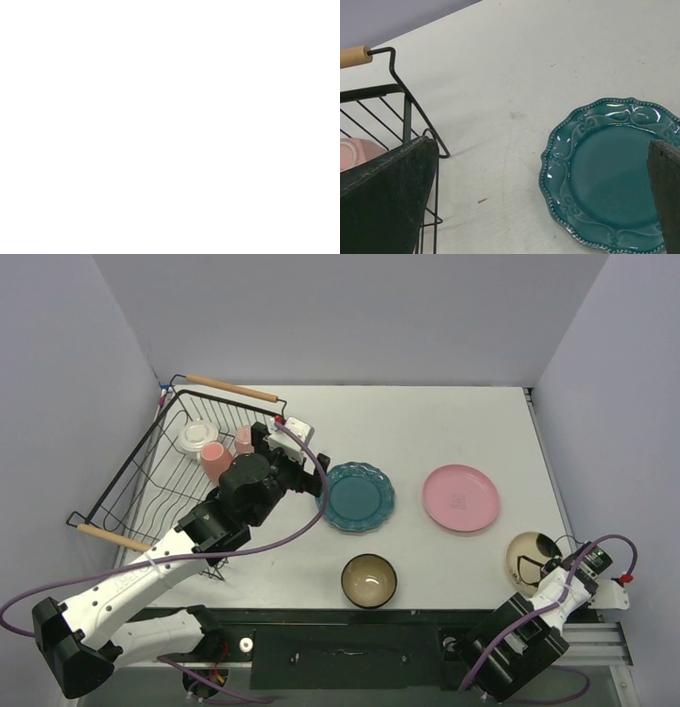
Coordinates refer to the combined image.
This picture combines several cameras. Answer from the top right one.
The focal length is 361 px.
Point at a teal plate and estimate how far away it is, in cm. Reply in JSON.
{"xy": [622, 177], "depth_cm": 44.6}
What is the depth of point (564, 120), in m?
0.480
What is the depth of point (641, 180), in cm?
44.1
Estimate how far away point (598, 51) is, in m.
0.565
